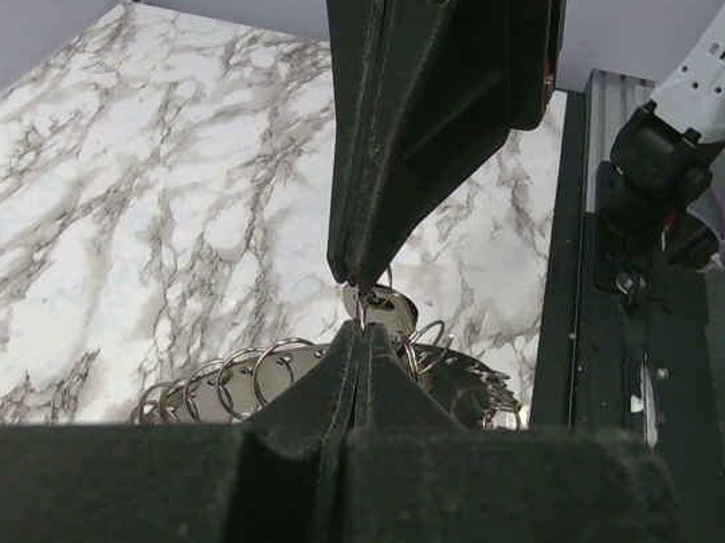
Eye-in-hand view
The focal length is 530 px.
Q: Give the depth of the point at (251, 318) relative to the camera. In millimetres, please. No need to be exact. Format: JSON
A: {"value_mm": 494}
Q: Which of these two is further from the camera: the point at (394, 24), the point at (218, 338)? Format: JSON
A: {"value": "point at (218, 338)"}
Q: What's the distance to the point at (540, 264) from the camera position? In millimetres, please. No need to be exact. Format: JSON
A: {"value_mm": 541}
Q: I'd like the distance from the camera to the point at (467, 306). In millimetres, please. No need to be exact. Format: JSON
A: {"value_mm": 509}
